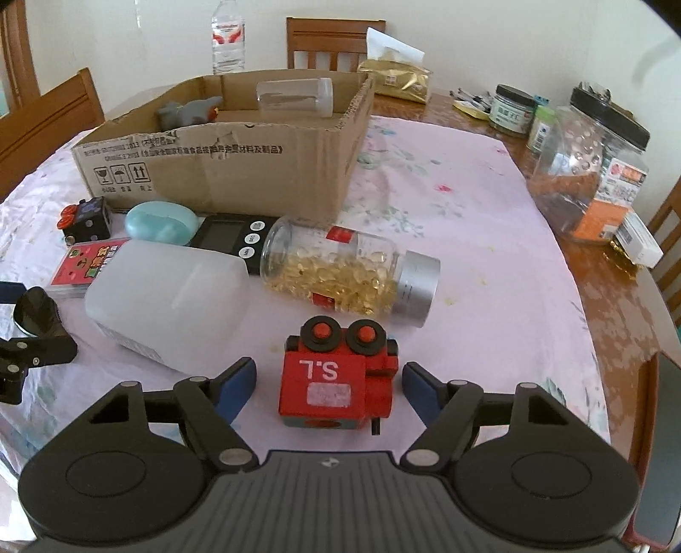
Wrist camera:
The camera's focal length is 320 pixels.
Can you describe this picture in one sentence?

A black gripper is positioned around a small red toy on a cloth-covered table, with bottles, a cardboard box and other household items around it.

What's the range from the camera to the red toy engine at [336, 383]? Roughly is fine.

Around 12 cm.

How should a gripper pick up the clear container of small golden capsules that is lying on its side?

Grip it gently around the middle and keep it steady so that it doesn't roll away.

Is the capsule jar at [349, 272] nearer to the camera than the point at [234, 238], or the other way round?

The capsule jar.

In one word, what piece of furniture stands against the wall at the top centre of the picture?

Chair

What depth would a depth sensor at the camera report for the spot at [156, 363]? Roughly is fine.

Around 16 cm.

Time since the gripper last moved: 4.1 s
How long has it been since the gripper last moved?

4.1 seconds

